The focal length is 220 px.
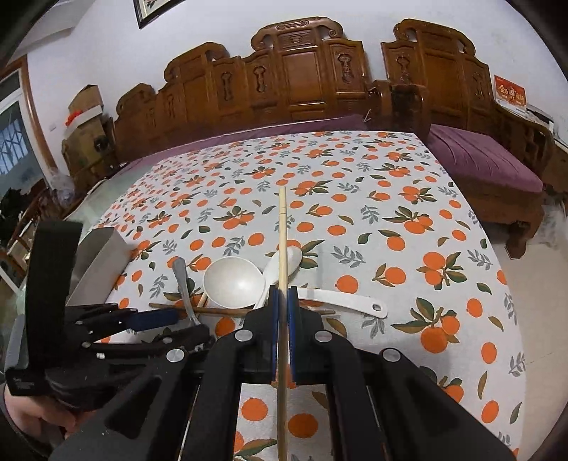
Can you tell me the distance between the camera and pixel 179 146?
4.189ft

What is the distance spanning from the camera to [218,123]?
3.943ft

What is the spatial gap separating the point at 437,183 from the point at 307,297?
29.3 centimetres

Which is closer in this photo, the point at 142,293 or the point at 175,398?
the point at 175,398

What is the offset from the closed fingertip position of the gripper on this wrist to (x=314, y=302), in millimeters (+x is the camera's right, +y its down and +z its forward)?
(28, 21, 62)

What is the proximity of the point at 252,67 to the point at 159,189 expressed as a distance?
1010mm

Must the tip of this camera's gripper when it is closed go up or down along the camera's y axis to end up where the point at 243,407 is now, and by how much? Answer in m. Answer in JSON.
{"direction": "down", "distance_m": 0.094}

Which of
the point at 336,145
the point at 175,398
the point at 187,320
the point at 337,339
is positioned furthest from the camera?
the point at 336,145

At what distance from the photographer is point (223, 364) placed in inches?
2.43

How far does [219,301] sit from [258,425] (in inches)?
4.58

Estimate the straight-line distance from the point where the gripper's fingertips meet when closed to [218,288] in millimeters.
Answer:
94

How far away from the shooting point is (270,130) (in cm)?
101.6

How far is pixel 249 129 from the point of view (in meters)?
1.171

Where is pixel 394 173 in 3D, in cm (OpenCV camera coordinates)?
(18.9, -11.1, 32.3)

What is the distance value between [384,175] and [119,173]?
1.804 metres

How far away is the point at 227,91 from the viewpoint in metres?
1.082

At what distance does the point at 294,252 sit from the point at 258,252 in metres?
0.046

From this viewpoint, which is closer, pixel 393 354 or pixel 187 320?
pixel 393 354

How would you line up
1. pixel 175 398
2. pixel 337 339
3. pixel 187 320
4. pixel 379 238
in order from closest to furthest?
pixel 175 398 → pixel 337 339 → pixel 187 320 → pixel 379 238

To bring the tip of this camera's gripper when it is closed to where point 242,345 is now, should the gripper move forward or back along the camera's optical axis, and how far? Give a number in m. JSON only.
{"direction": "back", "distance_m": 0.058}

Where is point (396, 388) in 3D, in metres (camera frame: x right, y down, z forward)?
(0.035, 0.046, 0.049)

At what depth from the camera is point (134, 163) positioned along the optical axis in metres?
1.408

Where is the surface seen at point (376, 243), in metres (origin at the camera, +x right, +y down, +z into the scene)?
(0.104, 0.004, 0.225)

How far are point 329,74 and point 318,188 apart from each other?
0.998 metres

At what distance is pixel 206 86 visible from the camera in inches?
42.87

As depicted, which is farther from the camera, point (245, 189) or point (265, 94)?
point (265, 94)

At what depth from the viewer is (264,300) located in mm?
193
